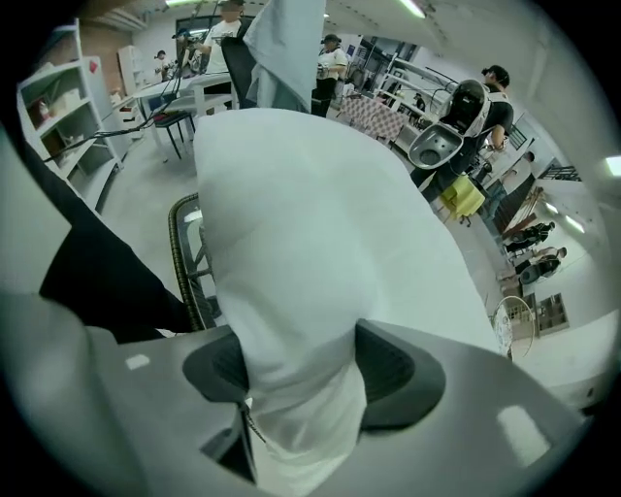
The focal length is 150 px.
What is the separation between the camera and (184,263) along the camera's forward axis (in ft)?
0.65

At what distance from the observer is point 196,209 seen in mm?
243

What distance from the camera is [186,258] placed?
8.05 inches
